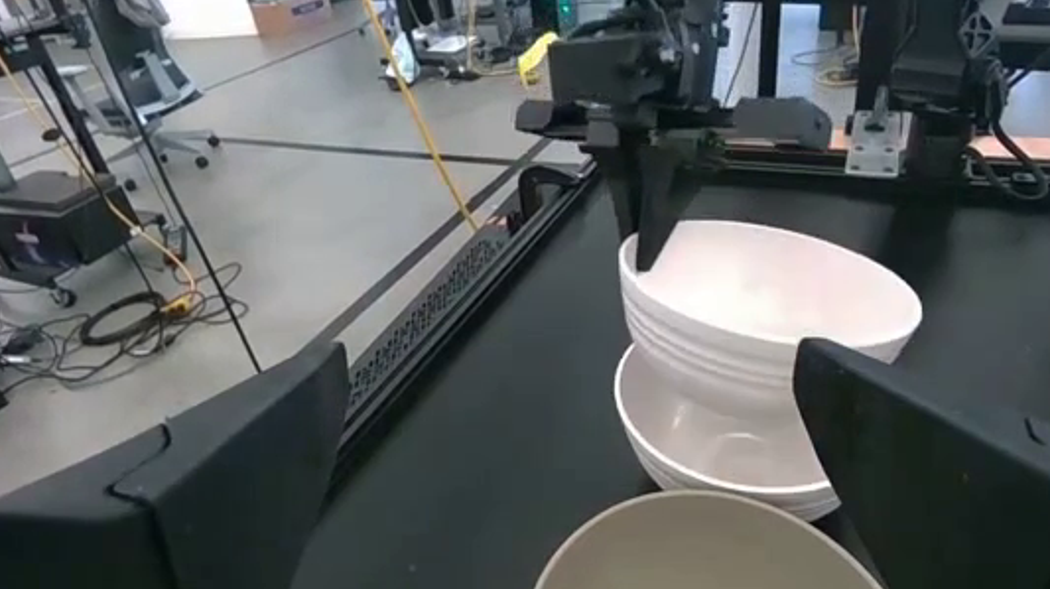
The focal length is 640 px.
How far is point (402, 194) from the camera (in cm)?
306.0
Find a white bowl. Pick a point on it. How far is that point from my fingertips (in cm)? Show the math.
Where the fingertips would meet: pixel (576, 373), depth ≈ 11.0 cm
White bowl: pixel (751, 286), depth ≈ 39.8 cm
Ahead = object depth − fingertip depth = 39.8 − 11.0 = 28.8 cm
Right of the fingertips ≈ 13.6 cm
Down from the fingertips ≈ -0.4 cm
Straight-line distance = √(ahead² + right² + down²) = √(28.8² + 13.6² + (-0.4)²) = 31.9 cm
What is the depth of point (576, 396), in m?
0.493
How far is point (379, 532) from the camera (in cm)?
41.5
